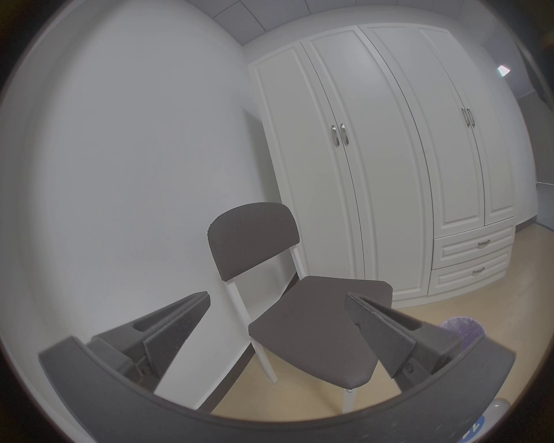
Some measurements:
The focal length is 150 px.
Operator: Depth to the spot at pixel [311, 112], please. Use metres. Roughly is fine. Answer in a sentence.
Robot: The depth is 0.67 meters.
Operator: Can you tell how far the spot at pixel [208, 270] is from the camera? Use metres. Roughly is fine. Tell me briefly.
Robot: Approximately 0.59 meters.
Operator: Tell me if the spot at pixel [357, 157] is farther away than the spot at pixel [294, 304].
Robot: Yes.
